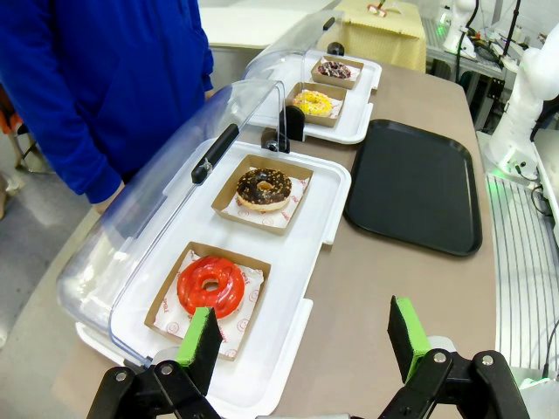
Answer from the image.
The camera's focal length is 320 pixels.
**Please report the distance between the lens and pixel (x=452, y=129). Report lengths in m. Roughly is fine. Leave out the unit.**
0.72

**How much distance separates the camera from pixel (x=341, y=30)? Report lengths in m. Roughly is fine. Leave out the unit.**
1.13

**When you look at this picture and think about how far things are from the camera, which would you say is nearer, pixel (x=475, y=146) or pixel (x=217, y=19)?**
pixel (x=475, y=146)

